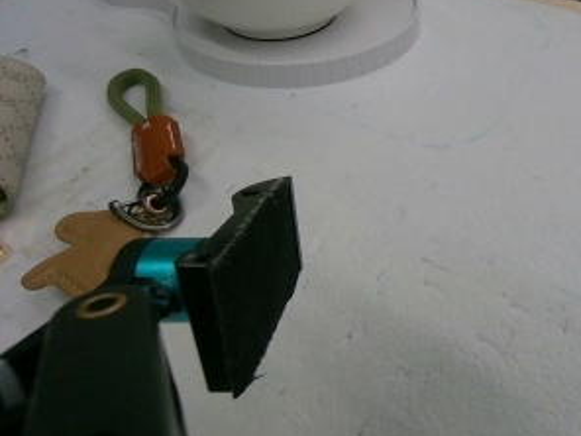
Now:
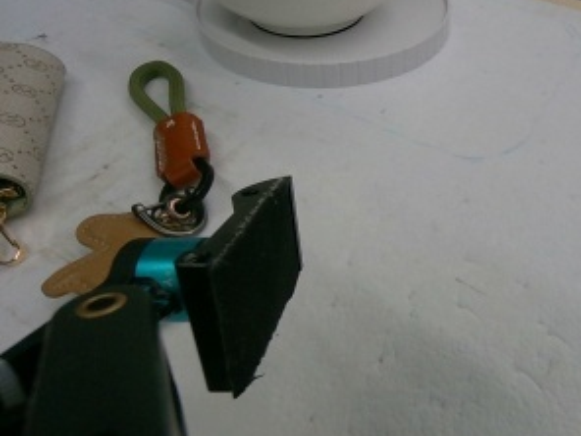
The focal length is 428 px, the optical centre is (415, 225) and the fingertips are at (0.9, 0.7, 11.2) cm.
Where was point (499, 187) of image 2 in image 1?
[465, 172]
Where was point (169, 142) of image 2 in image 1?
[146, 143]
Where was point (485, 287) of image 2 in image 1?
[450, 265]
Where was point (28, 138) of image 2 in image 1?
[8, 144]
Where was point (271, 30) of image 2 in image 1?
[246, 35]
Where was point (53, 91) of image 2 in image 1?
[33, 100]
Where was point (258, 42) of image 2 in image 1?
[233, 47]
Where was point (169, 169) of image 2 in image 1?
[146, 168]
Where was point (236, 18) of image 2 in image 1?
[211, 25]
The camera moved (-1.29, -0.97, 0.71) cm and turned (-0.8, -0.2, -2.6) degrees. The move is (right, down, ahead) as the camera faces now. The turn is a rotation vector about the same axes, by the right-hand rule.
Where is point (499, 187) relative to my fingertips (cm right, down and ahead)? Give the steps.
In image 1: (465, 172)
Lens distortion: small
Without the rotation = (465, 172) rotated by (0.8, 0.2, 2.6) degrees = (469, 168)
Shift in x = 469 - 499 = -30 px
Pixels from centre = 469 - 415 = 54 px
Depth = (focal length × move right - pixels from centre × move ahead) / shift = (428 × (-1.29) - 54 × 0.71) / (-30) = (-552.12 - 38.34) / (-30) = -590.46 / (-30) = 19.7 cm
Right of the camera = (x - centre x) × depth / focal length = (499 - 415) × 19.7 / 428 = 3.9 cm
Down from the camera = (y - centre y) × depth / focal length = (187 - 225) × 19.7 / 428 = -1.7 cm
Offset = (right, down, depth) - fingertips = (3.9, -1.7, 19.7) - (0.9, 0.7, 11.2) = (3.0, -2.4, 8.5) cm
Would the fingertips close on that exact spot? no
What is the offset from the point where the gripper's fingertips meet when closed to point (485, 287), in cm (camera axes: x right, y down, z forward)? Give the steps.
In image 1: (450, 265)
Lens distortion: small
Without the rotation = (450, 265) rotated by (0.8, 0.2, 2.6) degrees = (450, 261)
Shift in x = 450 - 485 = -35 px
Pixels from centre = 450 - 415 = 35 px
Depth = (focal length × move right - pixels from centre × move ahead) / shift = (428 × (-1.29) - 35 × 0.71) / (-35) = (-552.12 - 24.85) / (-35) = -576.97 / (-35) = 16.5 cm
Right of the camera = (x - centre x) × depth / focal length = (485 - 415) × 16.5 / 428 = 2.7 cm
Down from the camera = (y - centre y) × depth / focal length = (287 - 225) × 16.5 / 428 = 2.4 cm
Offset = (right, down, depth) - fingertips = (2.7, 2.4, 16.5) - (0.9, 0.7, 11.2) = (1.8, 1.7, 5.3) cm
Would the fingertips close on that exact spot? no
